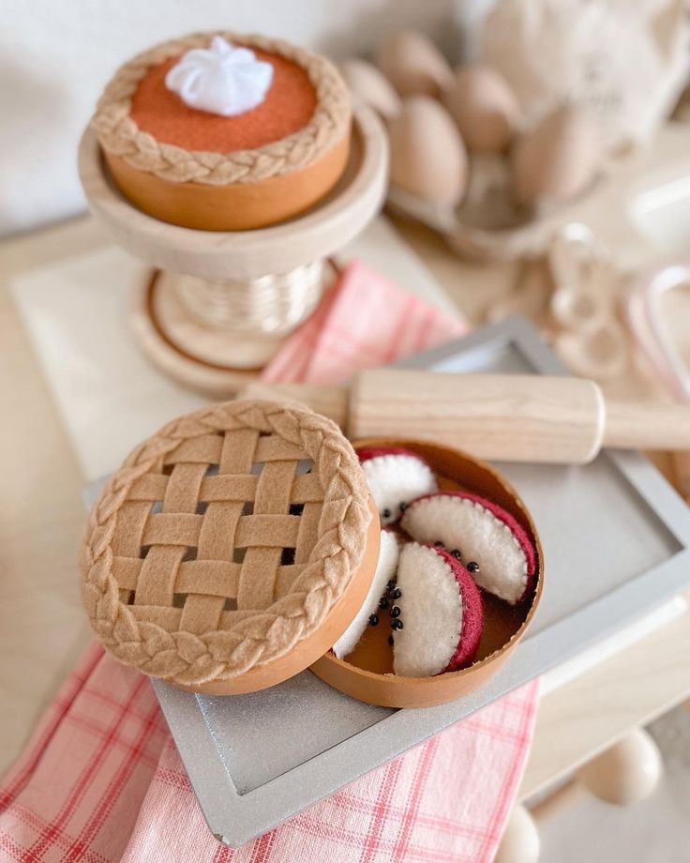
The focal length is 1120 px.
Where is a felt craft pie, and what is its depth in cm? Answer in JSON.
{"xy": [231, 548], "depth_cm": 39.6}
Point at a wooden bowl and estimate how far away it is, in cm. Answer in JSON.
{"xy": [497, 613], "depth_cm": 42.7}
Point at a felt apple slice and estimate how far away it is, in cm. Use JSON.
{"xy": [476, 539], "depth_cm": 41.8}
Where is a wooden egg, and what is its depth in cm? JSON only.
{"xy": [427, 152], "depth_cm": 57.6}
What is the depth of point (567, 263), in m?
0.61
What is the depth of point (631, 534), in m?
0.48
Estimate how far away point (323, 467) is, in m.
0.40
